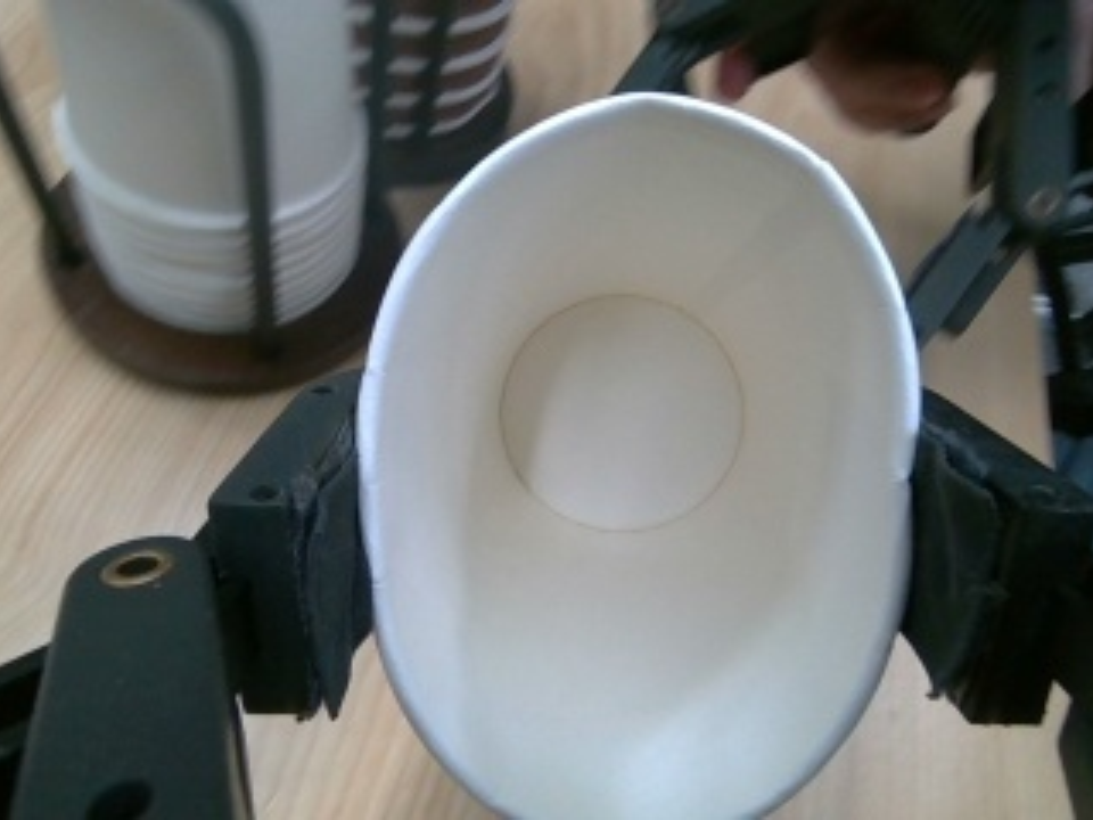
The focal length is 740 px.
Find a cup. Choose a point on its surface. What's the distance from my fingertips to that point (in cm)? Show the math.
Where the fingertips would meet: pixel (599, 459), depth ≈ 11.4 cm
Cup: pixel (630, 462), depth ≈ 15.8 cm
Ahead = object depth - fingertip depth = 15.8 - 11.4 = 4.4 cm
Right of the fingertips ≈ 1.0 cm
Down from the fingertips ≈ 0.4 cm
Distance = √(ahead² + right² + down²) = √(4.4² + 1.0² + 0.4²) = 4.5 cm
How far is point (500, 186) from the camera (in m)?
0.086
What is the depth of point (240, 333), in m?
0.216
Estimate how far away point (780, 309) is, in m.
0.108
